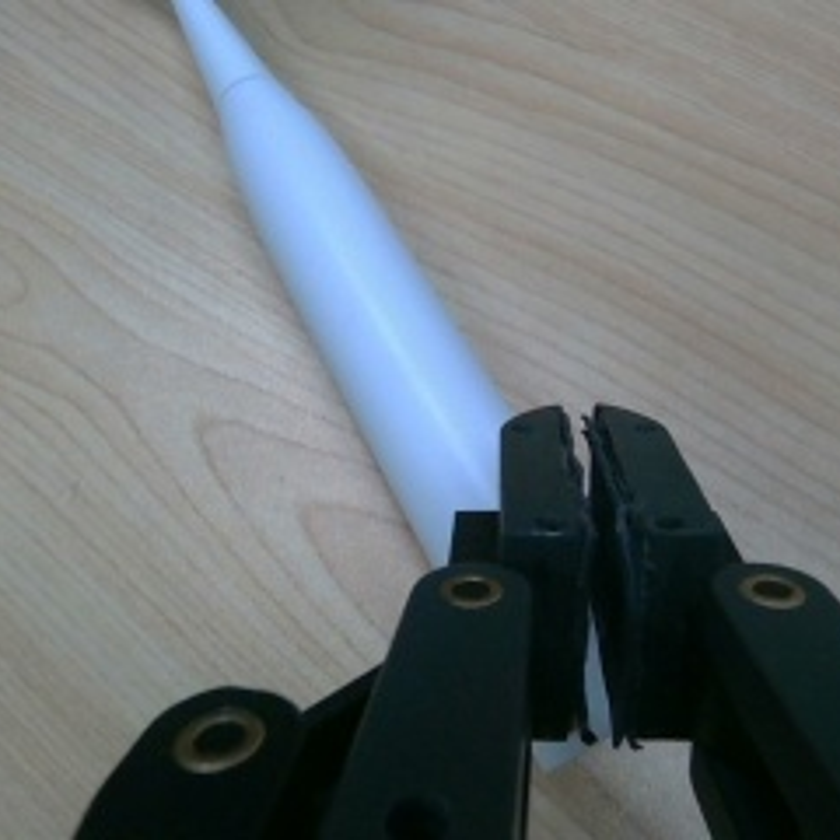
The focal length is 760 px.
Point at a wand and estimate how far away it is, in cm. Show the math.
Location: (351, 292)
Edge pixels: (289, 292), (397, 234)
Size in pixels = √((397 − 289)² + (292 − 234)²) = 123 px
Actual size ≈ 2.4 cm
Depth = focal length × actual size / size in pixels = 760 × 2.4 / 123 = 14.8 cm
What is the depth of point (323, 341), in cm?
14.7
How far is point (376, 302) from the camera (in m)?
0.142
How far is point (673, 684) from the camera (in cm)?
7.6
